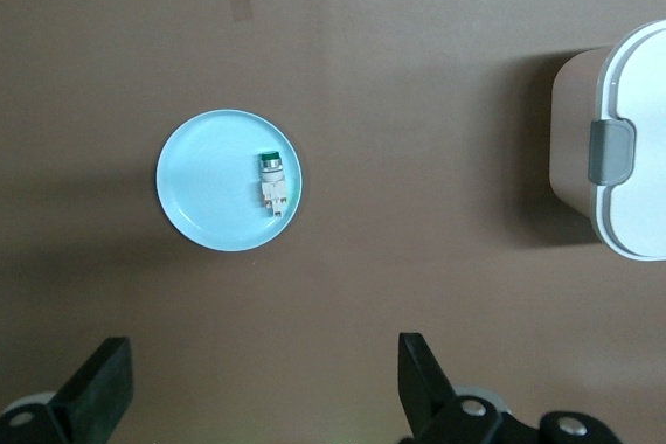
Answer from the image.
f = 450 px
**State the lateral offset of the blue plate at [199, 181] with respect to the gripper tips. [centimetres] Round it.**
12 centimetres left

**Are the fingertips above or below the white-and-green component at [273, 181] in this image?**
Below

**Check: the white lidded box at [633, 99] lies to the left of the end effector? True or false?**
False

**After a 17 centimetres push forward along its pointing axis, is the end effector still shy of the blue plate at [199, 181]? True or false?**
True

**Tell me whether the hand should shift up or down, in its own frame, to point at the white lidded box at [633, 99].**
Up

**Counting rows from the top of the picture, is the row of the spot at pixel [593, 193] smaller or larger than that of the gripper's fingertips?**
Smaller

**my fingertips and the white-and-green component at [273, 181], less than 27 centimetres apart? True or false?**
False

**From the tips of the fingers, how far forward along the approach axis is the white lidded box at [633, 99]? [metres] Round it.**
0.27 metres

